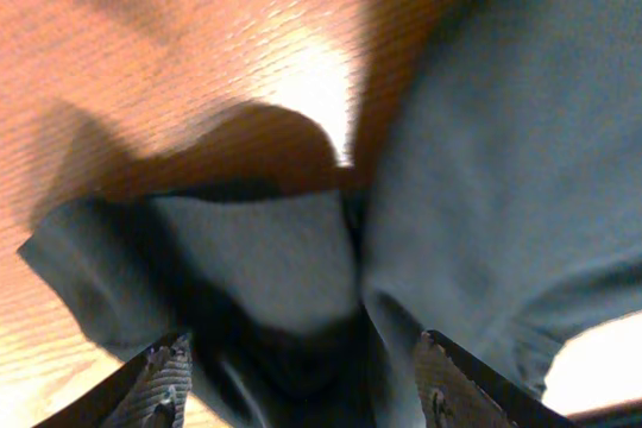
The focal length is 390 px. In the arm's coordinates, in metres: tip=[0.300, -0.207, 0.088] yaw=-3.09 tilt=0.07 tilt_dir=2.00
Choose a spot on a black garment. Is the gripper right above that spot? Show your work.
Black garment: pixel (283, 314)
Where the gripper would land: (297, 225)
Gap right in the picture ≈ -0.006 m
Gap up in the picture ≈ -0.039 m
Picture right, in the arm's axes = (cos(yaw), sin(yaw)) = (cos(-3.09), sin(-3.09)) = (-0.999, -0.052)
Picture up, in the arm's axes = (-sin(yaw), cos(yaw)) = (0.052, -0.999)
Move = gap right × picture right + gap up × picture up = -0.006 × (-0.999, -0.052) + (-0.039) × (0.052, -0.999) = (0.004, 0.039) m
Goal = tip + move = (0.300, -0.207) + (0.004, 0.039) = (0.304, -0.168) m
Length of the move = √(0.004² + 0.039²) = 0.039 m
Lined up (within 0.02 m)? 0.039 ≥ 0.02, so no
